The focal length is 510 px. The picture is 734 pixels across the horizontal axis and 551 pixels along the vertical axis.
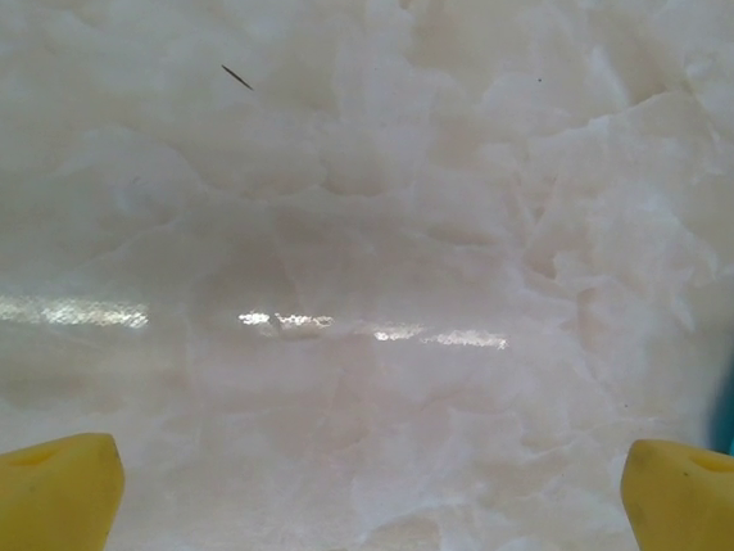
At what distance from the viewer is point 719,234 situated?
20.2 cm

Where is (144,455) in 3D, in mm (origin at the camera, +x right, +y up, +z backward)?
(-60, -49, -136)

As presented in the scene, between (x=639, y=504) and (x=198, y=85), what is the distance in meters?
0.143

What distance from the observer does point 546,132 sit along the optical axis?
0.575 feet

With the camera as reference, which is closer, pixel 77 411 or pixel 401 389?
pixel 77 411

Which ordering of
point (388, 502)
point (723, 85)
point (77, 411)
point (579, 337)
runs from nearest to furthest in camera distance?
point (77, 411)
point (388, 502)
point (579, 337)
point (723, 85)

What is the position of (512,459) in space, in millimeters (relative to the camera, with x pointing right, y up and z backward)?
(50, -63, -171)

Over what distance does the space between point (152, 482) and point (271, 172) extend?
3.61 inches

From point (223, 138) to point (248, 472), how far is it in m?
0.095

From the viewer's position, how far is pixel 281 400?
0.483 feet

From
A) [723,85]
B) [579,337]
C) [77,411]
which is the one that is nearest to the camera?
[77,411]

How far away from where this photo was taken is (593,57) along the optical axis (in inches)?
7.15

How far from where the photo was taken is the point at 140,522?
13.5cm

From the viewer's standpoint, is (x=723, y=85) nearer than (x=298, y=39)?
No

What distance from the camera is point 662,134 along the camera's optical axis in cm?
19.2

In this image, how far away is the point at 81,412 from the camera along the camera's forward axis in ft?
0.430

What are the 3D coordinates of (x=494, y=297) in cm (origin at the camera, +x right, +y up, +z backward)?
(4.3, -0.7, -16.9)

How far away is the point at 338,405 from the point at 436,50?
11.6cm

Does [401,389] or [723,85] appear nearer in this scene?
[401,389]

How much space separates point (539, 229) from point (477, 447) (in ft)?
0.253

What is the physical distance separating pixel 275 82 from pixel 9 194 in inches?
2.96

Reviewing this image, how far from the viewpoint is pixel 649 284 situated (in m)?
0.190

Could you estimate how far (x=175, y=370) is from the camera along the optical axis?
13.8 centimetres
